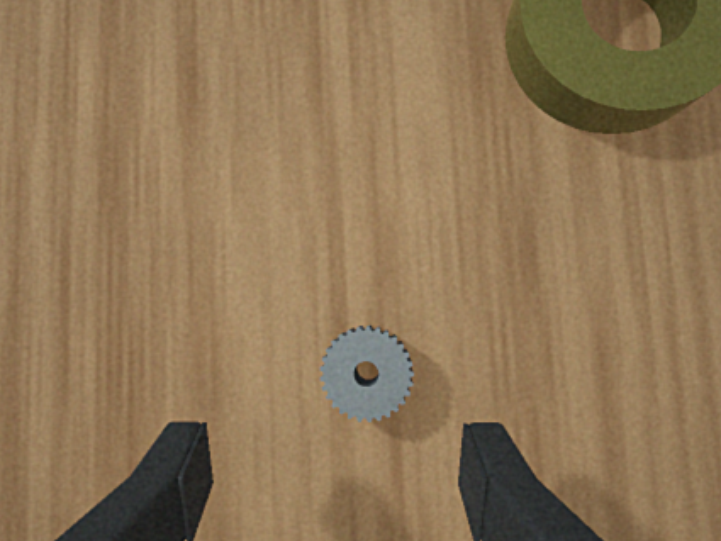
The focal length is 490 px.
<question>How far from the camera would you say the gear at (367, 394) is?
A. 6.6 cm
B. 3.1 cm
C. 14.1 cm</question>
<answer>C</answer>
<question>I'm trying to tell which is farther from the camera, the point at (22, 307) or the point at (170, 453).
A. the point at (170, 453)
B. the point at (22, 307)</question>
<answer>B</answer>
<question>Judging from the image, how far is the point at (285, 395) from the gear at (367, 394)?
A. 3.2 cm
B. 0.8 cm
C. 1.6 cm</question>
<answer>A</answer>
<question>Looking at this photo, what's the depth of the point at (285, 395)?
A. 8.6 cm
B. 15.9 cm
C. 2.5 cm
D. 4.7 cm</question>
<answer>B</answer>
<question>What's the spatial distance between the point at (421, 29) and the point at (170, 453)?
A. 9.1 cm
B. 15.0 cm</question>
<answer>B</answer>
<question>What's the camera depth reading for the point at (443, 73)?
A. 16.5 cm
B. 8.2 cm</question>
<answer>A</answer>
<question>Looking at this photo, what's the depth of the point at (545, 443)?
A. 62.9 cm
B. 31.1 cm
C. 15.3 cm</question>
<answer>C</answer>
